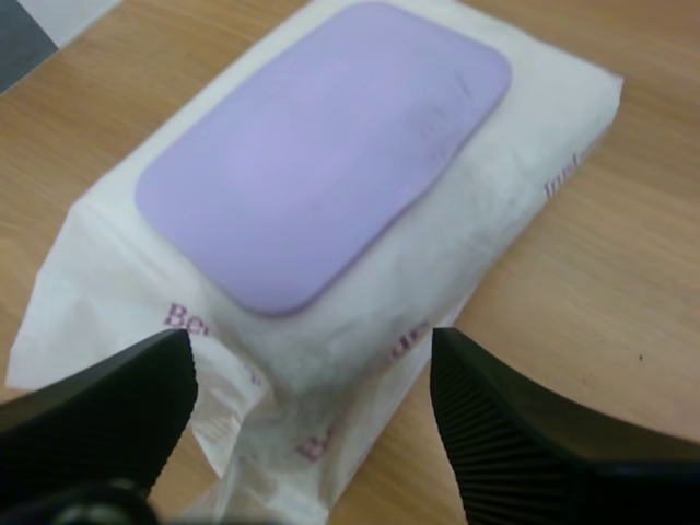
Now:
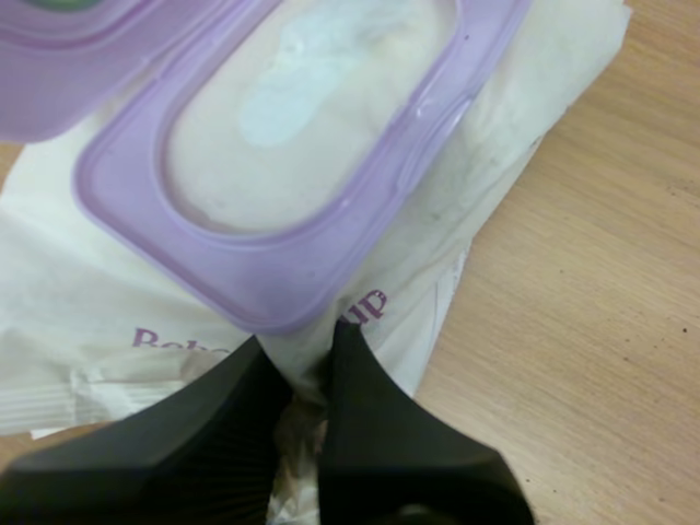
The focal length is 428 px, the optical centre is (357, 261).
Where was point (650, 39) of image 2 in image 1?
[620, 147]
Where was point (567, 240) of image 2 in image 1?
[541, 314]
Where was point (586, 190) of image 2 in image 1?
[560, 273]
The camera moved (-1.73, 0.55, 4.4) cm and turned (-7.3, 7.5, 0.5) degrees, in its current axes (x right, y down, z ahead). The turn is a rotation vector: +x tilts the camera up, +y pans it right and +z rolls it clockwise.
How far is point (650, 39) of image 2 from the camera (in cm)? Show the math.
In image 1: (620, 147)
Lens distortion: small
Corrected for the turn = (620, 147) rotated by (7.3, -7.5, -0.5) degrees = (556, 94)
Parallax in x = 556 − 650 = -94 px
Pixels from centre = 556 − 357 = 199 px
Depth = (focal length × move right − pixels from centre × move ahead) / parallax = (428 × (-1.73) − 199 × 4.4) / (-94) = (-740.44 − 875.6) / (-94) = -1616.04 / (-94) = 17.2 cm
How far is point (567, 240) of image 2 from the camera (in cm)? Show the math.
In image 1: (541, 314)
Lens distortion: small
Corrected for the turn = (541, 314) rotated by (7.3, -7.5, -0.5) degrees = (477, 257)
Parallax in x = 477 − 567 = -90 px
Pixels from centre = 477 − 357 = 120 px
Depth = (focal length × move right − pixels from centre × move ahead) / parallax = (428 × (-1.73) − 120 × 4.4) / (-90) = (-740.44 − 528) / (-90) = -1268.44 / (-90) = 14.1 cm
